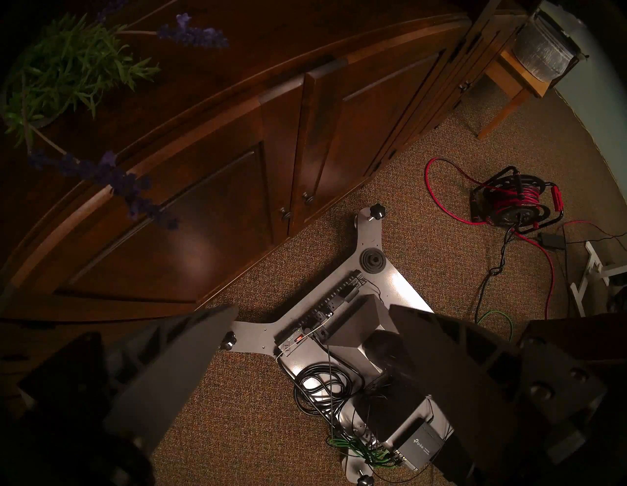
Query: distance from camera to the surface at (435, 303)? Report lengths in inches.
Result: 38.6 inches.
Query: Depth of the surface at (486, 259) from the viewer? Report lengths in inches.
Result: 42.0 inches.
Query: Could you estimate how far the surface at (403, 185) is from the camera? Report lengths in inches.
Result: 43.2 inches.
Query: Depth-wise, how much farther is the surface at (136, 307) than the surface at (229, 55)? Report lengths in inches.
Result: 7.2 inches.
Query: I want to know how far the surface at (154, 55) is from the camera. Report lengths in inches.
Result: 7.9 inches.
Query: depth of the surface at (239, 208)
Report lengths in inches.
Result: 15.0 inches.
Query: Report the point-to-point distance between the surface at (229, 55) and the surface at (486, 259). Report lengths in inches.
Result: 50.5 inches.
